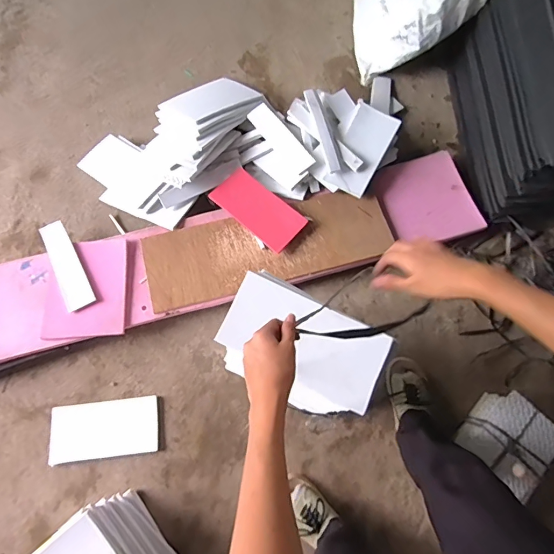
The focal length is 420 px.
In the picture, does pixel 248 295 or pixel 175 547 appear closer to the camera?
pixel 248 295

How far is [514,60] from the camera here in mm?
1083

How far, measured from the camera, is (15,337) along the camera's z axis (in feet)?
3.614

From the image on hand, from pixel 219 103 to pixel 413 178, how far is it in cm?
63.8

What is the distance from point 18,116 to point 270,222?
946 millimetres

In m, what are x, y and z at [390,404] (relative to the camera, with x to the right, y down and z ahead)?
(0.296, 0.333, 1.148)

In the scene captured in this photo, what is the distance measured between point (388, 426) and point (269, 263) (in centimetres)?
52.9

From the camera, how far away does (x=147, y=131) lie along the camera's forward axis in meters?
1.280

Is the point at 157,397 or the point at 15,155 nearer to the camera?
the point at 157,397

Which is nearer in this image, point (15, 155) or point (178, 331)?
point (178, 331)

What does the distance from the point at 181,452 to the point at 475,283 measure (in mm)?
914

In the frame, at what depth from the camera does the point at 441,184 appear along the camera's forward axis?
4.099ft

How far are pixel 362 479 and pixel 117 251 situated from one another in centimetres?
88.0

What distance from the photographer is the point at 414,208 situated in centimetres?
123.2

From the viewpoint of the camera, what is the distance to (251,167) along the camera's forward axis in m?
1.296

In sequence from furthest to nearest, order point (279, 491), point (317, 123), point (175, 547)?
point (317, 123)
point (175, 547)
point (279, 491)

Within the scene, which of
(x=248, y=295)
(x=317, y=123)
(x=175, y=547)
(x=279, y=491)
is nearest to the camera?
(x=279, y=491)

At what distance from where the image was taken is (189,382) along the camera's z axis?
46.18 inches

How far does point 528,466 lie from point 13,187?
5.283ft

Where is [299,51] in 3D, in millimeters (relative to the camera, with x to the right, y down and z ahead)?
(80, -807, 1461)

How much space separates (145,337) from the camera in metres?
1.175

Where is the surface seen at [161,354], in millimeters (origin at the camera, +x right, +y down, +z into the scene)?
(-320, 210, 1171)

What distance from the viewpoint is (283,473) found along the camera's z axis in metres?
0.396
